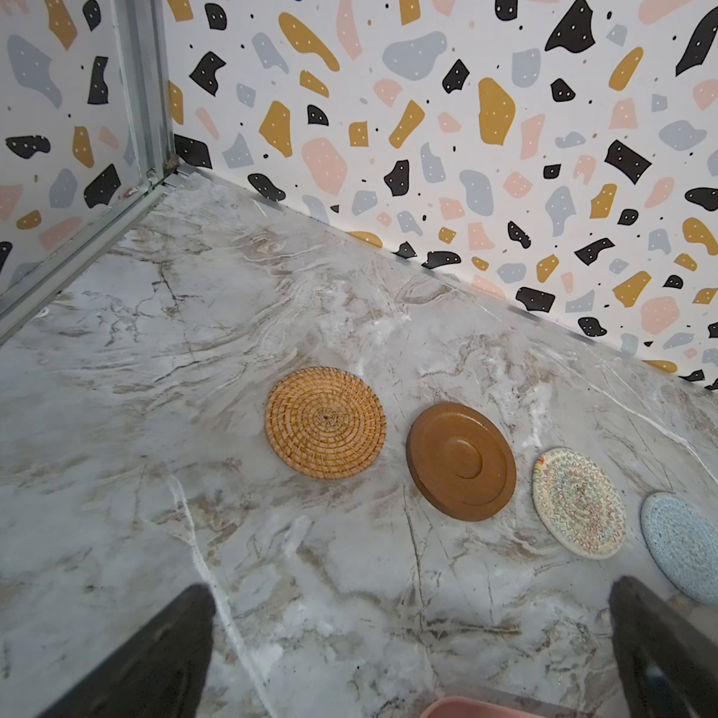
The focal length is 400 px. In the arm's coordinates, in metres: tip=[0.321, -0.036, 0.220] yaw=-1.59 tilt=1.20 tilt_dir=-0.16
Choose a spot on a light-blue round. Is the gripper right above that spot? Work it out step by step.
Light-blue round: at (685, 547)
Spot straight below the gripper: (285, 700)
Gap right in the picture ≈ 0.381 m
Gap up in the picture ≈ 0.123 m
Picture right, in the arm's axes = (cos(yaw), sin(yaw)) = (cos(-1.59), sin(-1.59)) = (-0.019, -1.000)
Picture up, in the arm's axes = (-sin(yaw), cos(yaw)) = (1.000, -0.019)
Move = gap right × picture right + gap up × picture up = 0.381 × (-0.019, -1.000) + 0.123 × (1.000, -0.019) = (0.116, -0.383) m
Target = tip + move = (0.321, -0.036) + (0.116, -0.383) = (0.437, -0.419) m
Length of the move = √(0.116² + (-0.383)²) = 0.400 m
Lined up (within 0.02 m)? 0.400 ≥ 0.02, so no
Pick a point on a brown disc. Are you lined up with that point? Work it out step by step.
Brown disc: at (462, 465)
Spot straight below the gripper: (285, 700)
Gap right in the picture ≈ 0.129 m
Gap up in the picture ≈ 0.167 m
Picture right, in the arm's axes = (cos(yaw), sin(yaw)) = (cos(-1.59), sin(-1.59)) = (-0.019, -1.000)
Picture up, in the arm's axes = (-sin(yaw), cos(yaw)) = (1.000, -0.019)
Move = gap right × picture right + gap up × picture up = 0.129 × (-0.019, -1.000) + 0.167 × (1.000, -0.019) = (0.165, -0.132) m
Target = tip + move = (0.321, -0.036) + (0.165, -0.132) = (0.486, -0.168) m
Length of the move = √(0.165² + (-0.132)²) = 0.211 m
Lined up (within 0.02 m)? 0.211 ≥ 0.02, so no
